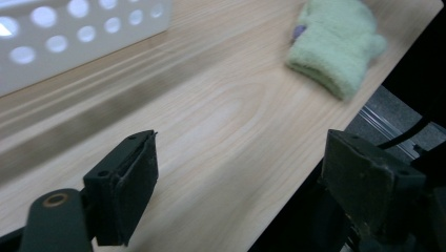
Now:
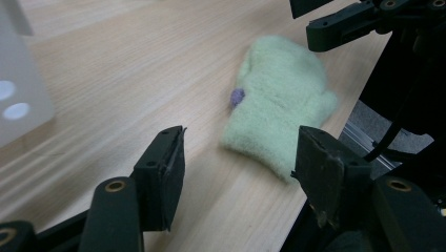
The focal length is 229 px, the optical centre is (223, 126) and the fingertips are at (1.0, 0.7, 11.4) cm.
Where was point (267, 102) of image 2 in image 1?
[326, 31]
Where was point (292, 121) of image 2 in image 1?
[347, 48]
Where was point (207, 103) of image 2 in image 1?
[273, 37]
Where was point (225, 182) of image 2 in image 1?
[290, 89]
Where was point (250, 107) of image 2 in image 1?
[312, 34]
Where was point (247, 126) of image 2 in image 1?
[310, 46]
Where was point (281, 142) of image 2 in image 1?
[337, 60]
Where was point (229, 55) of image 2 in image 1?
[289, 7]
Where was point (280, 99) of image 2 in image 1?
[337, 30]
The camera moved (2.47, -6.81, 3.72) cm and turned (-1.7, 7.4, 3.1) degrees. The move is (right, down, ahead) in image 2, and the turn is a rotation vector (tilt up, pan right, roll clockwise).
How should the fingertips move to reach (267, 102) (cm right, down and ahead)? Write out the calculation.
In image 1: (326, 31)
Lens distortion: small
Corrected for the turn = (326, 31) rotated by (1.7, -7.4, -3.1) degrees = (288, 23)
Parallax in y = 23 - 102 = -79 px
Pixels from centre = 23 - 126 = -103 px
Depth = (focal length * move down - pixels from centre * move ahead) / parallax = (229 * (-6.81) - (-103) * 3.72) / (-79) = (-1559.49 - (-383.16)) / (-79) = -1176.33 / (-79) = 14.9 cm
Right of the camera = (x - centre x) * depth / focal length = (267 - 223) * 14.9 / 229 = 2.9 cm
Down from the camera = (y - centre y) * depth / focal length = (102 - 126) * 14.9 / 229 = -1.6 cm
Offset = (right, down, depth) - fingertips = (2.9, -1.6, 14.9) - (1.0, 0.7, 11.4) = (1.9, -2.3, 3.5) cm
Is that point where the fingertips would close? no
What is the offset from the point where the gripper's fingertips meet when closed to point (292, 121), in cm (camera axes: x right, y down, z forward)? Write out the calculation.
In image 1: (347, 48)
Lens distortion: small
Corrected for the turn = (347, 48) rotated by (1.7, -7.4, -3.1) degrees = (308, 40)
Parallax in y = 40 - 121 = -81 px
Pixels from centre = 40 - 126 = -86 px
Depth = (focal length * move down - pixels from centre * move ahead) / parallax = (229 * (-6.81) - (-86) * 3.72) / (-81) = (-1559.49 - (-319.92)) / (-81) = -1239.57 / (-81) = 15.3 cm
Right of the camera = (x - centre x) * depth / focal length = (292 - 223) * 15.3 / 229 = 4.6 cm
Down from the camera = (y - centre y) * depth / focal length = (121 - 126) * 15.3 / 229 = -0.3 cm
Offset = (right, down, depth) - fingertips = (4.6, -0.3, 15.3) - (1.0, 0.7, 11.4) = (3.6, -1.0, 3.9) cm
Is that point where the fingertips would close? no
